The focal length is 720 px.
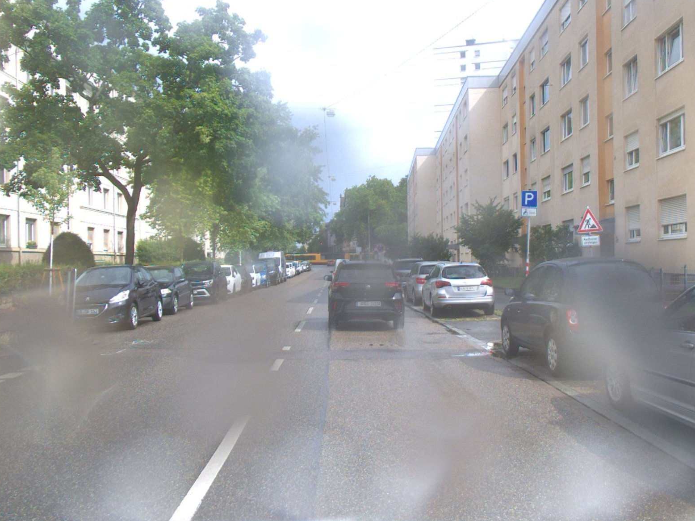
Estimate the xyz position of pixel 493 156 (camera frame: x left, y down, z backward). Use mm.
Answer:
(-12033, -8171, -59149)

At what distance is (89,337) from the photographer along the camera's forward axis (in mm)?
15466

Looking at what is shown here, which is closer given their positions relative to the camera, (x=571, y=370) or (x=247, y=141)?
(x=571, y=370)

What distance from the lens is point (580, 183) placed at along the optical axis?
117 feet

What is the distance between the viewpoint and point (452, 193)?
7315 centimetres

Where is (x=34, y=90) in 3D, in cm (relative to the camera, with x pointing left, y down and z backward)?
(1450, -749, -3392)

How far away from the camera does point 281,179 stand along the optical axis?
32.7 m

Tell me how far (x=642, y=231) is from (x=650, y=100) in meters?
4.91

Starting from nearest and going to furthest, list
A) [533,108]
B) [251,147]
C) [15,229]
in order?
[251,147], [15,229], [533,108]

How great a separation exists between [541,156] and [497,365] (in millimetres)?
35801

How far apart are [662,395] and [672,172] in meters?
20.1

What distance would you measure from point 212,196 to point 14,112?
13741mm

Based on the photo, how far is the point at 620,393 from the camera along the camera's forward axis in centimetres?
736

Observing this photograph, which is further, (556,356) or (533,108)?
(533,108)

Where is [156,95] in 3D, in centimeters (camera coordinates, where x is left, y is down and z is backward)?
(907, -747, -3458)

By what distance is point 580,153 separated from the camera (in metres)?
35.3

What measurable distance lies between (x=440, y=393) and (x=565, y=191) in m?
33.2

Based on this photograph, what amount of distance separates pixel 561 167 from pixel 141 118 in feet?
72.2

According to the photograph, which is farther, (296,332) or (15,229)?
(15,229)

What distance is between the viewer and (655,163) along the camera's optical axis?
84.7ft

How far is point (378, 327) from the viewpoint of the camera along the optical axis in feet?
56.6

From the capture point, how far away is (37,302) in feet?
79.3

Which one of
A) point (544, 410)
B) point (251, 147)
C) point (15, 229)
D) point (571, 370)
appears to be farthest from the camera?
point (15, 229)
